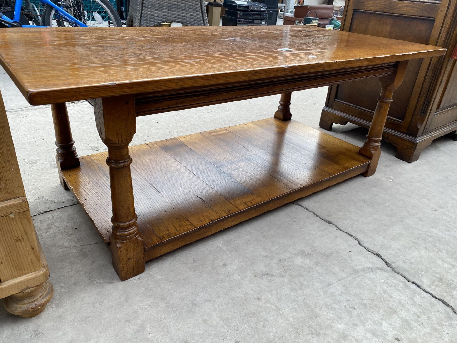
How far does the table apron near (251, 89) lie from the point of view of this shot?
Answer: 135 cm
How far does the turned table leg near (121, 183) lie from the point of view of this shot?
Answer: 125 cm
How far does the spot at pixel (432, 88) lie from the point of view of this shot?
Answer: 198 cm
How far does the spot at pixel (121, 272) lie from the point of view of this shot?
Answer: 133 cm
